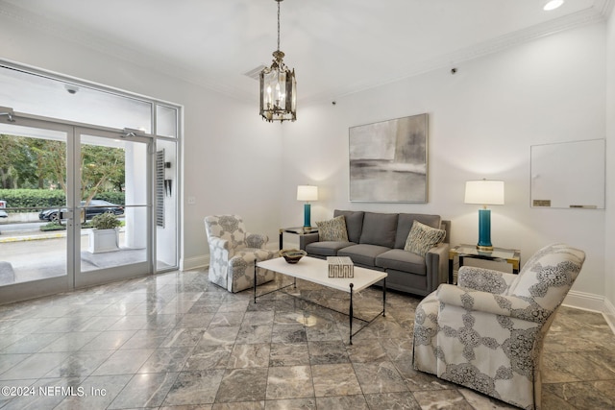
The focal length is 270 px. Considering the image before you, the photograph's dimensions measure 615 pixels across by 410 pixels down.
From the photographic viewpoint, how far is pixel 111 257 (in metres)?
3.87

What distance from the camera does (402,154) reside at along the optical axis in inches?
165

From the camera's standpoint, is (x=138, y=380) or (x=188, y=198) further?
(x=188, y=198)

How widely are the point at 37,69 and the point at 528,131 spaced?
5732mm

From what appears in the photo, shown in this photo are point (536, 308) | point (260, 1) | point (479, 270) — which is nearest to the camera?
point (536, 308)

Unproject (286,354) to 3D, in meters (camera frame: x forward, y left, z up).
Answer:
(2.13, 0.16, -1.17)

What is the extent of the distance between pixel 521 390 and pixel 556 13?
3632 millimetres

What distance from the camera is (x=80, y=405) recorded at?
1.61 meters

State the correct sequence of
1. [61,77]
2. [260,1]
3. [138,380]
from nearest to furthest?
[138,380] < [260,1] < [61,77]

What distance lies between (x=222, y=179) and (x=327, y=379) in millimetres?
3847

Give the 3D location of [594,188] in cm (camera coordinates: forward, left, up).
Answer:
(287, -301, 17)

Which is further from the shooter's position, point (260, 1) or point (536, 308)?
point (260, 1)

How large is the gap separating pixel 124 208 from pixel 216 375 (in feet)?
10.3

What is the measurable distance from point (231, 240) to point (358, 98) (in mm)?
3184

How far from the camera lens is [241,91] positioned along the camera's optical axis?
4977mm

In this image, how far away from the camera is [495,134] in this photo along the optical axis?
3439 mm

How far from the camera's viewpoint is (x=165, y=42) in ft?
11.4

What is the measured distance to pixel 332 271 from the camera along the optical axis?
8.61 ft

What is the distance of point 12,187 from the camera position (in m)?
3.10

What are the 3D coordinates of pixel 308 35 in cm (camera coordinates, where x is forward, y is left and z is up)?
(327, -2, 204)

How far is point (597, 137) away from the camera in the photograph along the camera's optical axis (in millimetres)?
2863

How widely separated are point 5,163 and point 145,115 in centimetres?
167

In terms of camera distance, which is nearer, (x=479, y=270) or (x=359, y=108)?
(x=479, y=270)
